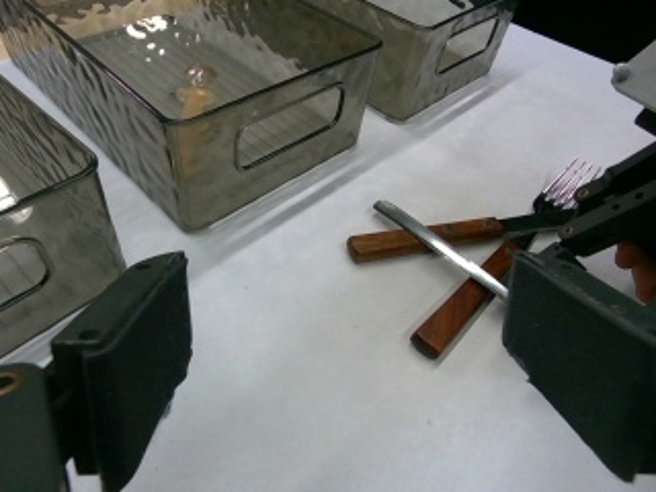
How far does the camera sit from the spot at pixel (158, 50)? Approx. 38.5 cm.
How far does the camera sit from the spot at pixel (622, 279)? Approx. 27.4 cm.
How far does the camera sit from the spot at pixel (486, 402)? Approx. 21.1 cm.
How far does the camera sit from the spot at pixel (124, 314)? Approx. 6.9 cm.
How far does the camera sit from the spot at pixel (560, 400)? Approx. 8.4 cm.
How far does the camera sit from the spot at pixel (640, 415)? Approx. 6.8 cm.
